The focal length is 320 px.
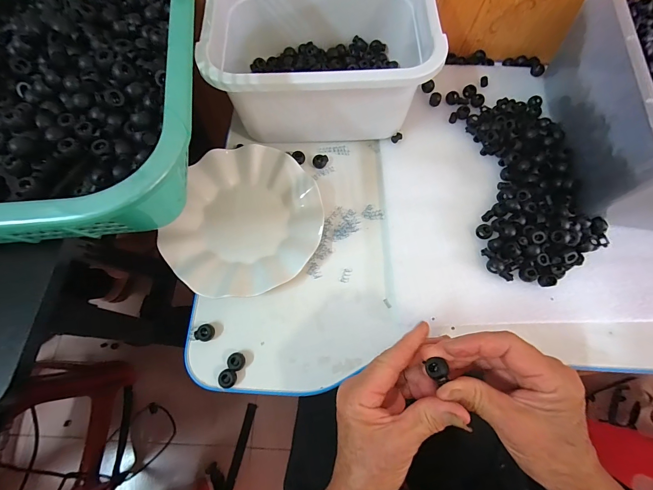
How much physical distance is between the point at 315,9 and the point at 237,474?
1042 mm

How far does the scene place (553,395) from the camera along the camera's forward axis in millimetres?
217

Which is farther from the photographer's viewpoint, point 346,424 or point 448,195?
point 448,195

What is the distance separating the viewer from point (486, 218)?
0.381m

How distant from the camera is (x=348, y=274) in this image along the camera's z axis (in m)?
0.366

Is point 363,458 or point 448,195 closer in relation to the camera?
point 363,458

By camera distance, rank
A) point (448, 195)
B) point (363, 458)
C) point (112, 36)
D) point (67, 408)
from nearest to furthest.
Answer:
point (363, 458) → point (112, 36) → point (448, 195) → point (67, 408)

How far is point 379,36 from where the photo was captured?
0.440 metres

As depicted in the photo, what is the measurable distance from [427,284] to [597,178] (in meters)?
0.214

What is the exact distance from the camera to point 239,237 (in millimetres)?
378

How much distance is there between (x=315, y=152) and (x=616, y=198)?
33.8 cm

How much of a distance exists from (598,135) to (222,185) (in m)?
0.428

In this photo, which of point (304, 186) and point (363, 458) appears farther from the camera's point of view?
point (304, 186)

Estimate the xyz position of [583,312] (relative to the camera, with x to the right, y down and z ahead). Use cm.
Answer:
(28.7, 7.5, 35.3)

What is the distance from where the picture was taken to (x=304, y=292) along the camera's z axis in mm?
356

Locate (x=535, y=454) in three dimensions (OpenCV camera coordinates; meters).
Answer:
(0.143, 0.143, 0.216)

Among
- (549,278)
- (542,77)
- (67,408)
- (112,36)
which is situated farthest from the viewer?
(67,408)

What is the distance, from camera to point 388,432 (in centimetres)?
23.9

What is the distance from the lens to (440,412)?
23.2 centimetres

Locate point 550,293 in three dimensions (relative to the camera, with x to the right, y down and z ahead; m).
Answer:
(0.253, 0.054, 0.357)

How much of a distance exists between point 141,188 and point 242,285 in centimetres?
18.3

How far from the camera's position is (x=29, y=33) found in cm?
26.8

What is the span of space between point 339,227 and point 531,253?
0.710 ft
